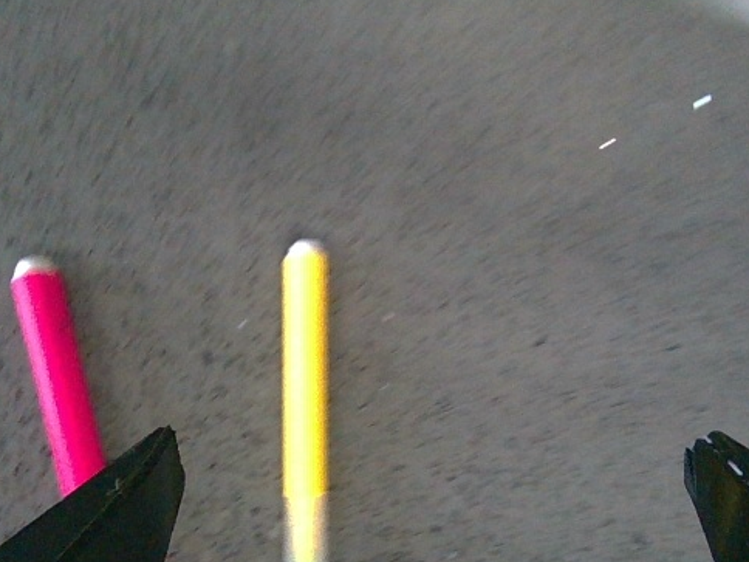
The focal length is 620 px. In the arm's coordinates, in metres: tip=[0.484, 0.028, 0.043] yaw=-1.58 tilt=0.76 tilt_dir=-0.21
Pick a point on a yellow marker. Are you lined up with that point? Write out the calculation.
Yellow marker: pixel (304, 268)
Spot straight below the gripper: (326, 446)
Gap right in the picture ≈ -0.012 m
Gap up in the picture ≈ 0.067 m
Picture right, in the arm's axes = (cos(yaw), sin(yaw)) = (cos(-1.58), sin(-1.58)) = (-0.009, -1.000)
Picture up, in the arm's axes = (-sin(yaw), cos(yaw)) = (1.000, -0.009)
Move = gap right * picture right + gap up * picture up = -0.012 * (-0.009, -1.000) + 0.067 * (1.000, -0.009) = (0.067, 0.011) m
New position = tip + move = (0.484, 0.028) + (0.067, 0.011) = (0.551, 0.039) m
Length of the move = sqrt(0.067^2 + 0.011^2) = 0.068 m
Lined up (within 0.02 m)? 0.068 >= 0.02, so no
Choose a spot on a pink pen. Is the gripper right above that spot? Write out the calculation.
Pink pen: pixel (36, 287)
Spot straight below the gripper: (326, 446)
Gap right in the picture ≈ -0.107 m
Gap up in the picture ≈ 0.054 m
Picture right, in the arm's axes = (cos(yaw), sin(yaw)) = (cos(-1.58), sin(-1.58)) = (-0.009, -1.000)
Picture up, in the arm's axes = (-sin(yaw), cos(yaw)) = (1.000, -0.009)
Move = gap right * picture right + gap up * picture up = -0.107 * (-0.009, -1.000) + 0.054 * (1.000, -0.009) = (0.055, 0.107) m
New position = tip + move = (0.484, 0.028) + (0.055, 0.107) = (0.539, 0.135) m
Length of the move = sqrt(0.055^2 + 0.107^2) = 0.120 m
Lined up (within 0.02 m)? 0.120 >= 0.02, so no
